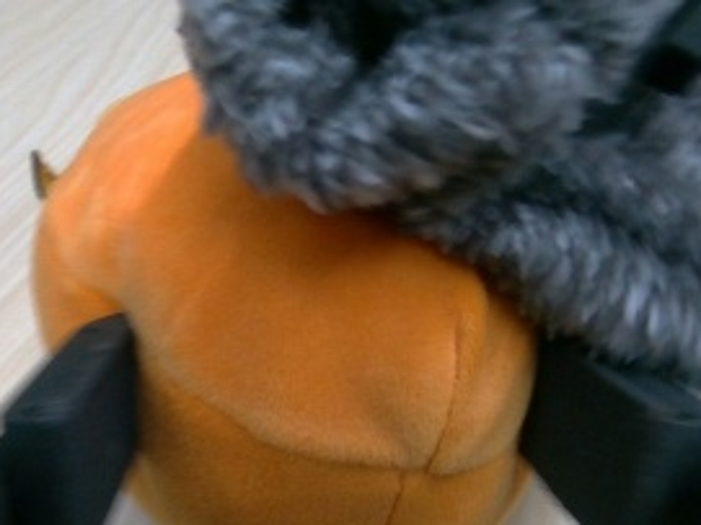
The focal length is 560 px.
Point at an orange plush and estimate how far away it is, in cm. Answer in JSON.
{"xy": [340, 355], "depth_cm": 7.3}
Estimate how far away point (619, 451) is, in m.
0.069
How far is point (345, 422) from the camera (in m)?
0.073
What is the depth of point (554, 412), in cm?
8.1
